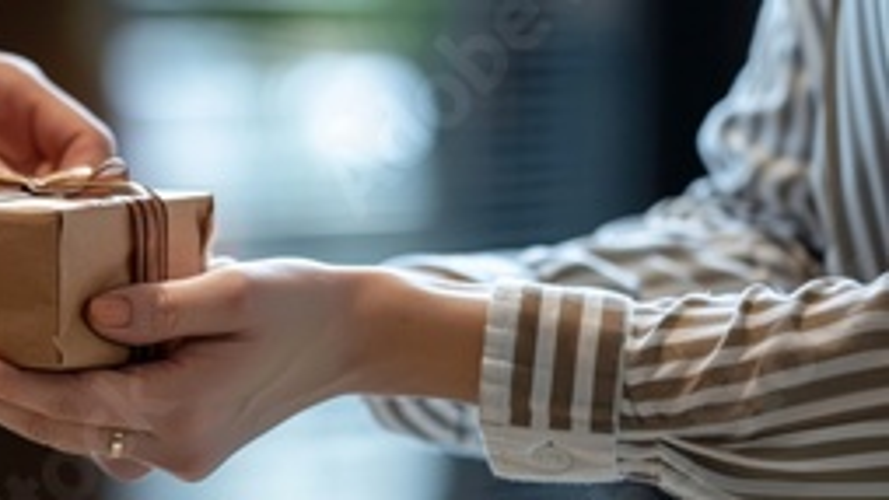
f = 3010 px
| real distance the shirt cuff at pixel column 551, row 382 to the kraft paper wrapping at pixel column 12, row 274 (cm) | 25.0 |
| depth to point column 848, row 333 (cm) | 111.6 |
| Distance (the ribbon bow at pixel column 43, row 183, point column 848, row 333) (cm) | 30.9 |
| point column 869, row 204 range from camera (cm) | 130.2 |
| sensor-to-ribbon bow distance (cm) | 106.4 |
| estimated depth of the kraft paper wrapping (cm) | 101.3 |
